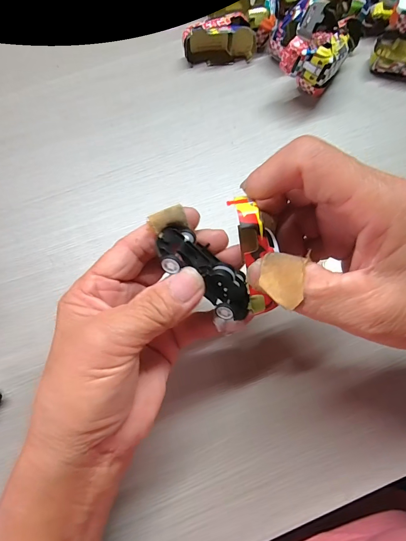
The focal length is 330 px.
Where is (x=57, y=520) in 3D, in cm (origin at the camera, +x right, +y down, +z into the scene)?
(-6.6, 11.4, 14.9)

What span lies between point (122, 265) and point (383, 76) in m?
0.31

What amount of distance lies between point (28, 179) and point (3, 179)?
2.1cm

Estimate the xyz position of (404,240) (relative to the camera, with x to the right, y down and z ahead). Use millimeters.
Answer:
(77, -12, 125)

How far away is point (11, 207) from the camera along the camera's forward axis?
0.27 metres

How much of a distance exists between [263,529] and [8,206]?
30.1 cm

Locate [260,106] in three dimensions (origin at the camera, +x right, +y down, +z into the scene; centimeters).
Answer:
(5.3, -15.2, 30.4)

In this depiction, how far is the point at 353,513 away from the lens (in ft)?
0.93

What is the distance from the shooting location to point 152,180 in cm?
28.0

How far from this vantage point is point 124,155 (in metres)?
0.28

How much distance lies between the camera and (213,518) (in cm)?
20.6

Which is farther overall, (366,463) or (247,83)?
(247,83)

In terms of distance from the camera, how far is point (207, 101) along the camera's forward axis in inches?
11.91

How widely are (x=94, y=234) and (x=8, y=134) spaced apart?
133 mm

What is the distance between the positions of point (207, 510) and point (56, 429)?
124mm

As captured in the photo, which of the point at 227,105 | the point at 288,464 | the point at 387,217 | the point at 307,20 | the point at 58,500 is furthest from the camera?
the point at 227,105

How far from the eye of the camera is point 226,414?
22.6 centimetres

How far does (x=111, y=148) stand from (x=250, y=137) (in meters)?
0.12

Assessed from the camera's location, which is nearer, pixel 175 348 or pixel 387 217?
pixel 387 217

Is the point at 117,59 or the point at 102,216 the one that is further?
the point at 117,59

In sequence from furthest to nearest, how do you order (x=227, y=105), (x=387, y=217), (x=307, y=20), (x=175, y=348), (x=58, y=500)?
(x=227, y=105) > (x=307, y=20) > (x=175, y=348) > (x=58, y=500) > (x=387, y=217)

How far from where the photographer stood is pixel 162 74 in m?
0.31

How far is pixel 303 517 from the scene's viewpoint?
210mm
